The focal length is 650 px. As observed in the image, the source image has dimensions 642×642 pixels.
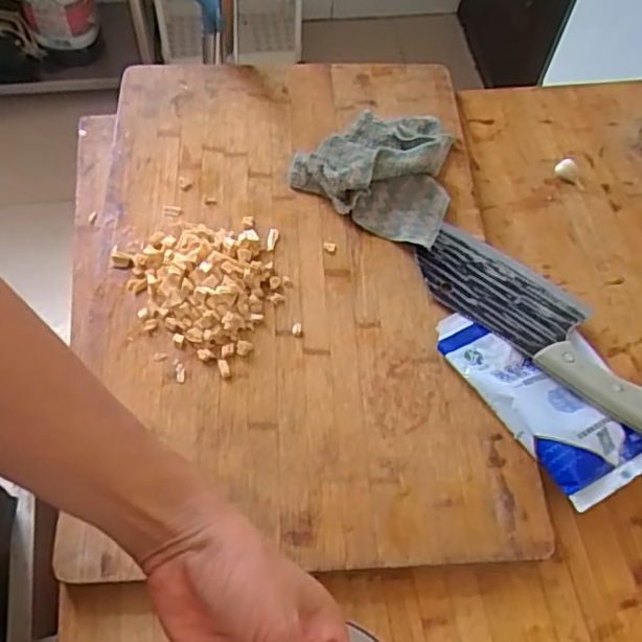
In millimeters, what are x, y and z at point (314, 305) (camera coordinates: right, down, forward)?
(-6, -13, 542)

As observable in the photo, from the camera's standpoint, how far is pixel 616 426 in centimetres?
49.7

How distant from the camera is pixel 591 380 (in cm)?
50.7

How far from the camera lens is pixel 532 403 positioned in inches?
19.33

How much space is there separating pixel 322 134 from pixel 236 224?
144 millimetres

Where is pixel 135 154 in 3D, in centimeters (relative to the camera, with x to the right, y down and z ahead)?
(-17.3, -15.5, 61.0)

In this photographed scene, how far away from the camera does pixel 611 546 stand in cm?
47.0

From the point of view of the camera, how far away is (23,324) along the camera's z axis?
0.938 ft

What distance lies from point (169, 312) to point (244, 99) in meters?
0.255

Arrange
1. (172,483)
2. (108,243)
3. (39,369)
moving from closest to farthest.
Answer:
(39,369)
(172,483)
(108,243)

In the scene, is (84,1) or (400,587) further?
(84,1)

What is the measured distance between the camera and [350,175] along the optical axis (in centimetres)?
56.2

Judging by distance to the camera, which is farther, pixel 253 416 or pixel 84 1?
pixel 84 1

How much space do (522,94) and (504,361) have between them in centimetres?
34.2

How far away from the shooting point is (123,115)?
640 millimetres

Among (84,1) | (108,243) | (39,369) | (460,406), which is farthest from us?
(84,1)

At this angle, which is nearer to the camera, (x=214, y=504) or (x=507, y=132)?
(x=214, y=504)

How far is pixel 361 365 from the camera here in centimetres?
51.4

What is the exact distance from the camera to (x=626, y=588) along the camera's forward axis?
0.456 meters

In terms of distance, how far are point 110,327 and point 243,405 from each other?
0.126 metres

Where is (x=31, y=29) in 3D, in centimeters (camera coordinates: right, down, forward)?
(-64.6, -65.1, 146.3)

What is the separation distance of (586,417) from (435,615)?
18.3cm

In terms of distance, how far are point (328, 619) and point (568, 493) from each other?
0.711 ft
